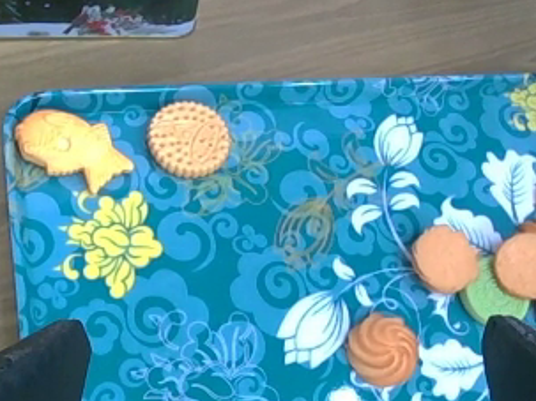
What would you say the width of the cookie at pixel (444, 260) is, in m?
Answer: 0.041
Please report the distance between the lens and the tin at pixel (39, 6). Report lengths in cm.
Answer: 38.8
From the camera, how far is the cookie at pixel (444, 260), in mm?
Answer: 411
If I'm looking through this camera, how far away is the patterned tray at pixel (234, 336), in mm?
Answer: 377
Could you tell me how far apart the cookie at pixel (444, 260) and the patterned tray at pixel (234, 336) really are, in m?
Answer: 0.134
